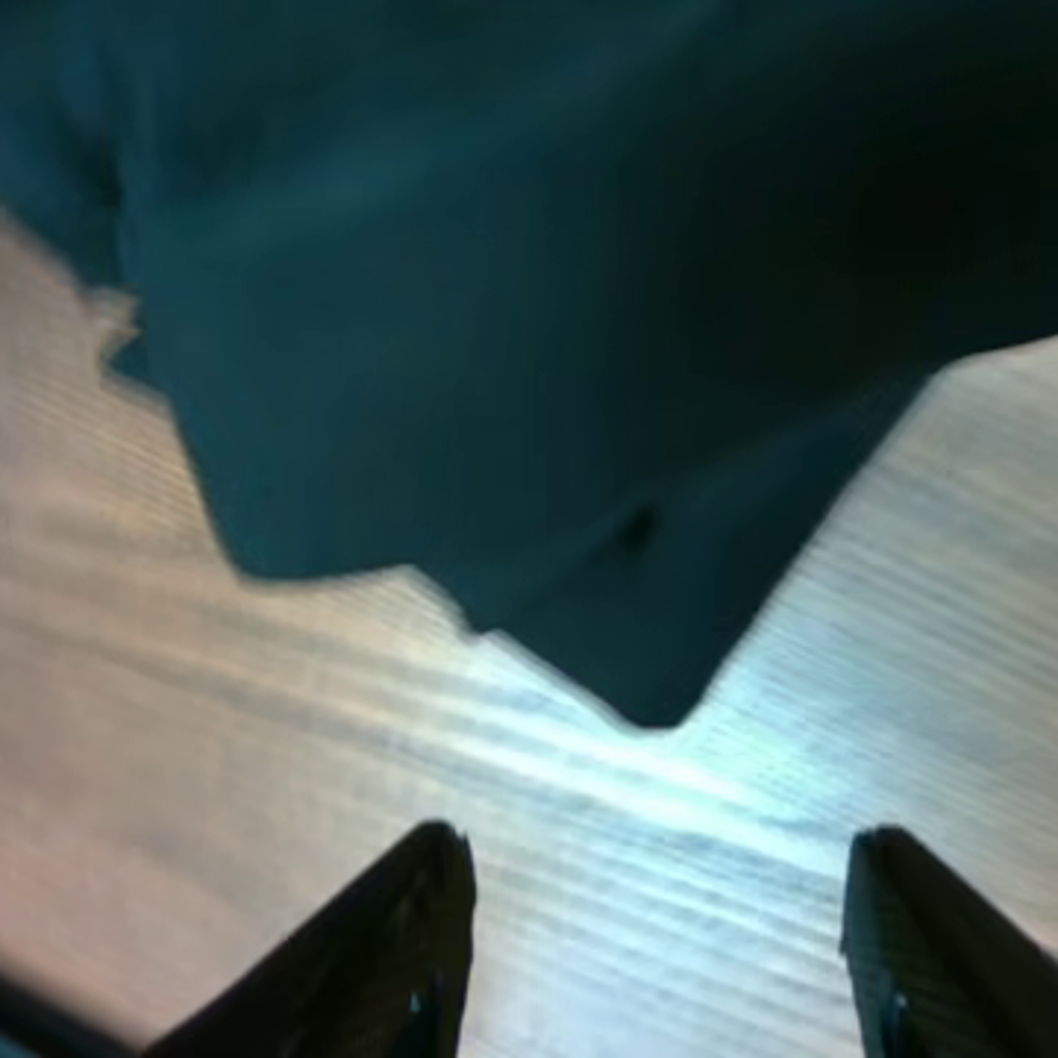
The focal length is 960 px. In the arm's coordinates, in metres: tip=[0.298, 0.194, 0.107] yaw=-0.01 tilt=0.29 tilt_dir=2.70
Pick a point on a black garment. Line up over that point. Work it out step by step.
Black garment: pixel (542, 248)
Spot straight below the gripper: (808, 524)
Gap right in the picture ~ -0.059 m
Gap up in the picture ~ 0.057 m
Picture right, in the arm's axes = (cos(yaw), sin(yaw)) = (cos(-0.01), sin(-0.01)) = (1.000, -0.010)
Picture up, in the arm's axes = (-sin(yaw), cos(yaw)) = (0.010, 1.000)
Move = gap right * picture right + gap up * picture up = -0.059 * (1.000, -0.010) + 0.057 * (0.010, 1.000) = (-0.058, 0.058) m
New position = tip + move = (0.298, 0.194) + (-0.058, 0.058) = (0.240, 0.252) m
Distance to move = sqrt((-0.058)**2 + 0.058**2) = 0.082 m
Lined up before moving (within 0.02 m)? 0.082 >= 0.02, so no
